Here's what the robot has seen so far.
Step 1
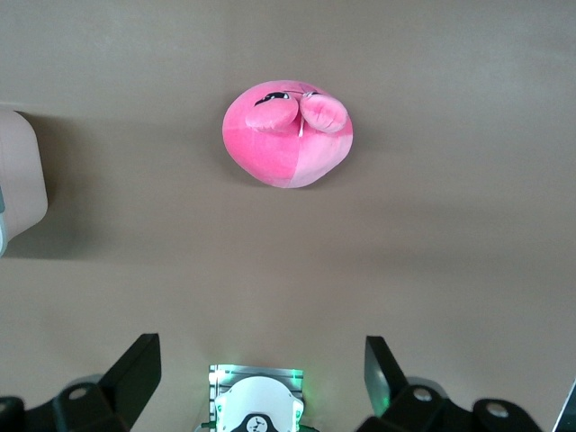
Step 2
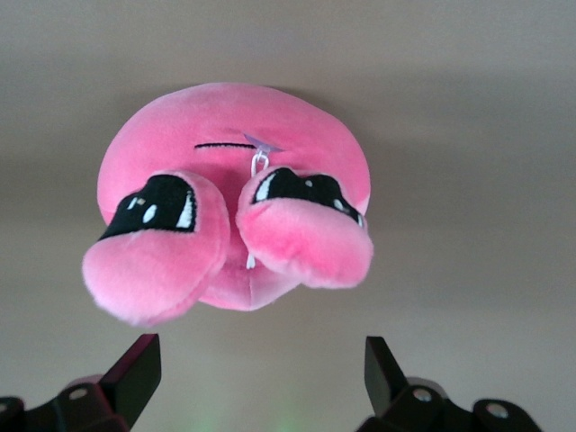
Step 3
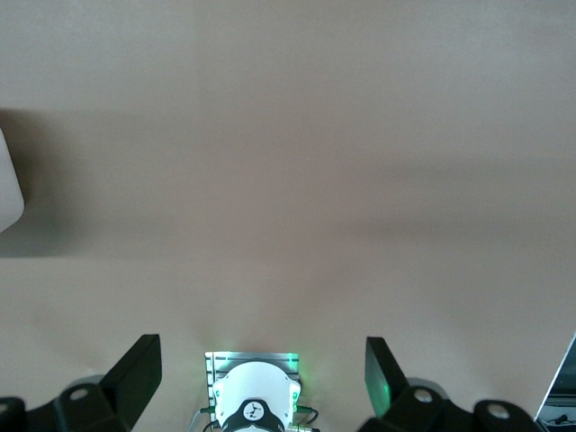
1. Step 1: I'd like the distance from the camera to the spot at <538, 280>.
0.658 metres.
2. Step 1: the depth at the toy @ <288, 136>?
0.414 metres.
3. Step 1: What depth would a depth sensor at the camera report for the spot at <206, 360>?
0.717 metres.
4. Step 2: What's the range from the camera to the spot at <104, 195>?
0.198 metres.
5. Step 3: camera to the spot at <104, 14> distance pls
0.485 metres.
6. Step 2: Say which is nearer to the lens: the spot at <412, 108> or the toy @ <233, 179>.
The toy @ <233, 179>.
